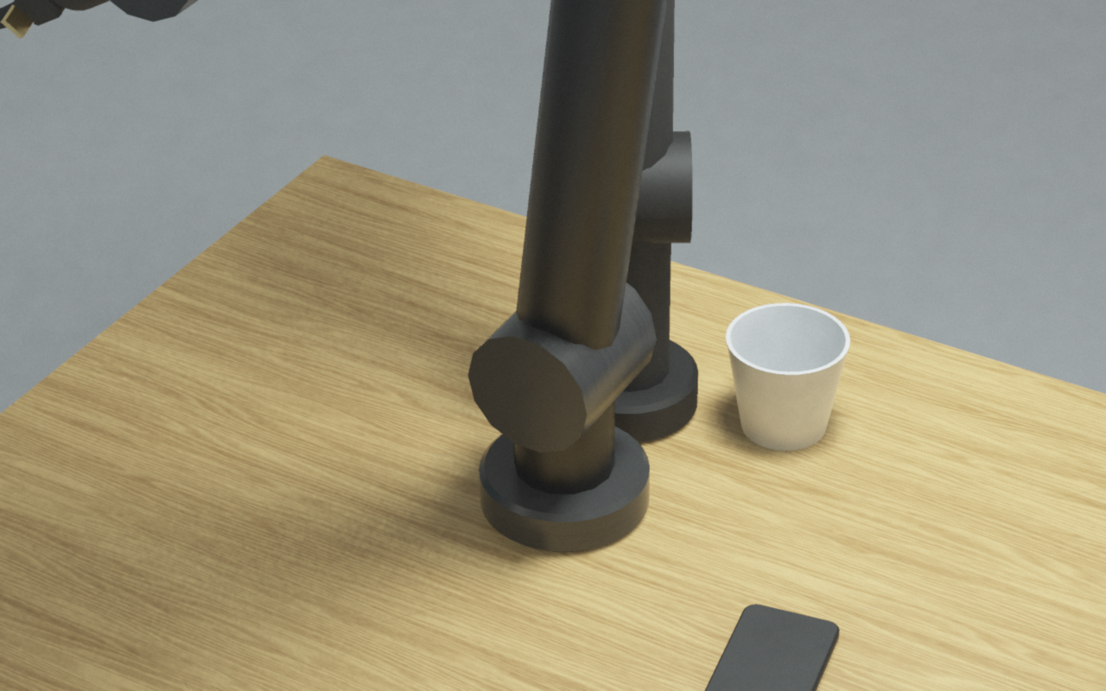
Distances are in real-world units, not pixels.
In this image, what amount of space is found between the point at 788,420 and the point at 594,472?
16.8 centimetres

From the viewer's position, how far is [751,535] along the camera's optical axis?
1.87 metres

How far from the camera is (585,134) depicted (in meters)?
1.67

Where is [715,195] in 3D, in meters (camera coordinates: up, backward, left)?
(0.209, -3.617, -0.227)

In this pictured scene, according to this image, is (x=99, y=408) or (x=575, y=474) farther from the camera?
(x=99, y=408)

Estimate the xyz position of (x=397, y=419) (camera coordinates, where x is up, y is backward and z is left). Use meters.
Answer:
(-0.057, -1.990, 0.119)

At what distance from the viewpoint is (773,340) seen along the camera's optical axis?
6.489 feet

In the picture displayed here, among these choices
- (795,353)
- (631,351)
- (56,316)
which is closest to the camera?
(631,351)

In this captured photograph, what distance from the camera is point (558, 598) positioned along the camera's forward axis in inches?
71.55

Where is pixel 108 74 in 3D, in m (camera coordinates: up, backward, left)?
(0.409, -3.918, 0.671)

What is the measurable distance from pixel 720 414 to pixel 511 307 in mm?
219

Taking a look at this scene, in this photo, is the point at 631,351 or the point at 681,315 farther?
the point at 681,315

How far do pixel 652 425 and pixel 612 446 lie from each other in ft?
0.30

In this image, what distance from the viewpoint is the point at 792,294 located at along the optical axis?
11.204ft

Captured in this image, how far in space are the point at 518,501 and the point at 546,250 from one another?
209 mm

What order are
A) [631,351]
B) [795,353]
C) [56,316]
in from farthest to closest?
[56,316], [795,353], [631,351]

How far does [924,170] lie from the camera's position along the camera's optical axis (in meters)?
3.67

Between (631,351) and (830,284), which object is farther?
(830,284)

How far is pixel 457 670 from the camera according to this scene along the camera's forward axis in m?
1.76

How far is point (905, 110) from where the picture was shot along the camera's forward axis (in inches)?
149.64

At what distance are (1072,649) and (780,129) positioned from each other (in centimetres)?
206.3

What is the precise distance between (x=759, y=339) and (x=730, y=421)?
0.219 feet

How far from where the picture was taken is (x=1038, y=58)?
3924mm
